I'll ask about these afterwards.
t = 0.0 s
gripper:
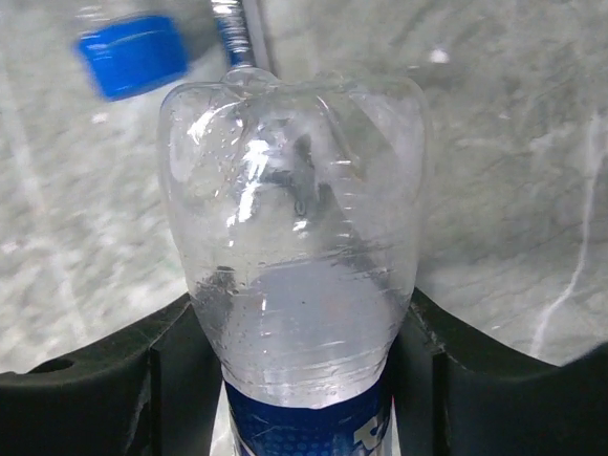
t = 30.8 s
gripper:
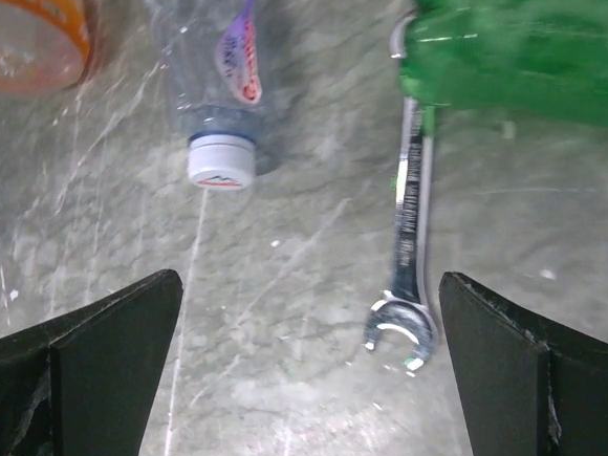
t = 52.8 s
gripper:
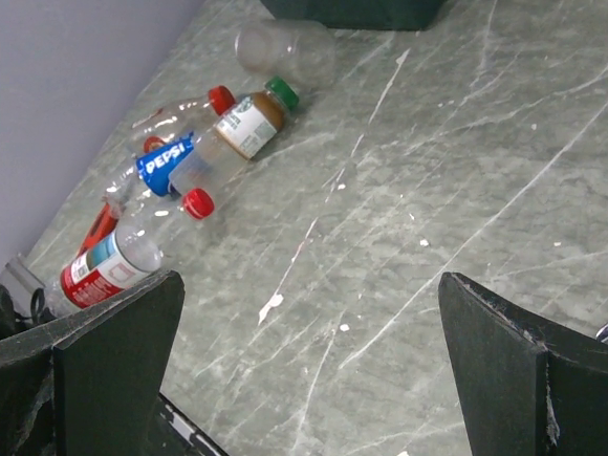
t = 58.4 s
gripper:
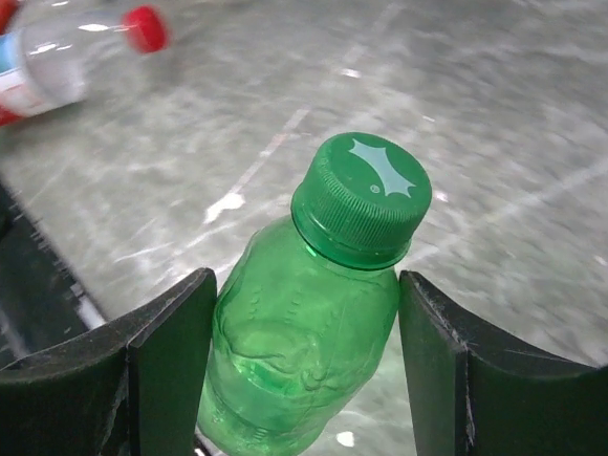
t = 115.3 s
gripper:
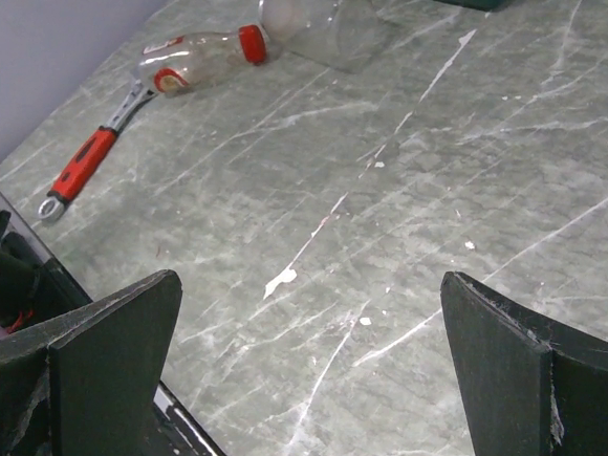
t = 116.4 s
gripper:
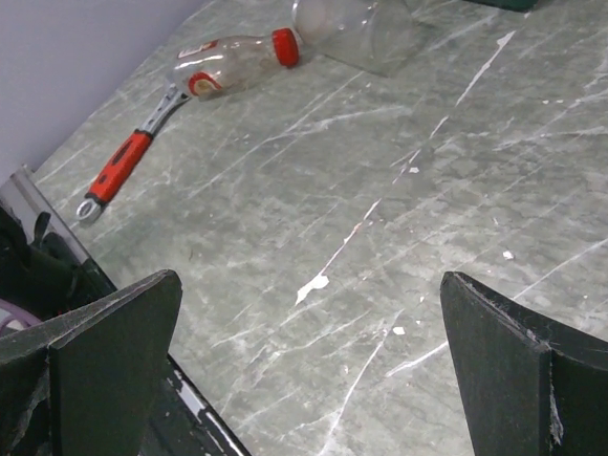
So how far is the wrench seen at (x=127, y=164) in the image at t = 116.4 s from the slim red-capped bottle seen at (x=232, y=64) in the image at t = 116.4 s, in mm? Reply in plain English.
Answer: Best guess: 175 mm.
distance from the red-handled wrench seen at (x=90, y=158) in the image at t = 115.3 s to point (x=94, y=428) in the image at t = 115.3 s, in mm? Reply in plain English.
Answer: My estimate is 515 mm.
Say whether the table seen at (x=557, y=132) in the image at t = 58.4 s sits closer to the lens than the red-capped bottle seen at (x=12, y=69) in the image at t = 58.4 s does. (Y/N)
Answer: Y.
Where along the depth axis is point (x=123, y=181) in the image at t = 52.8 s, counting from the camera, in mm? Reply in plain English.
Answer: Somewhere near 576 mm.
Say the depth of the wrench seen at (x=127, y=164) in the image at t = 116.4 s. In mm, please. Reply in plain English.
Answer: The camera is 563 mm from the wrench seen at (x=127, y=164) in the image at t = 116.4 s.
